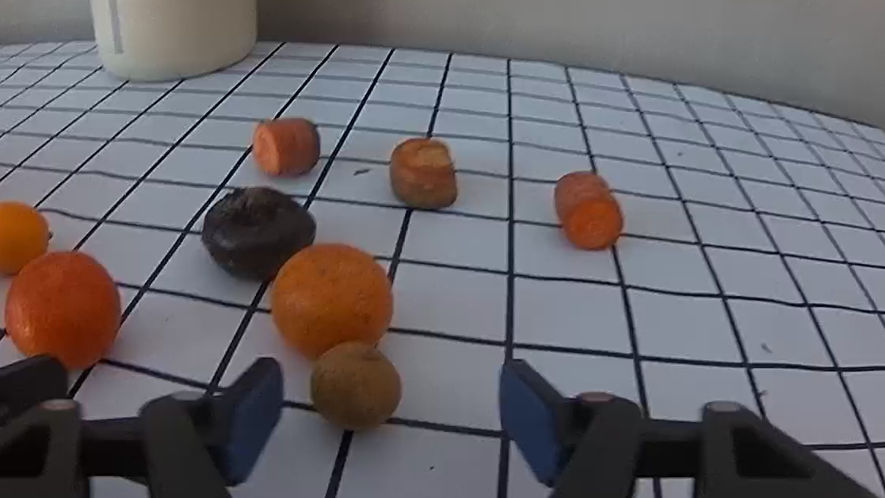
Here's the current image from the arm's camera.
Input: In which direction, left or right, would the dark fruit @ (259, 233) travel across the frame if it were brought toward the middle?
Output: Right.
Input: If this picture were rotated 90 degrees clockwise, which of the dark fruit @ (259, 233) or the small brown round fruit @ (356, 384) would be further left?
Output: The small brown round fruit.
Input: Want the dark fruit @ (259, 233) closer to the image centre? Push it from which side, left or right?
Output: Left.
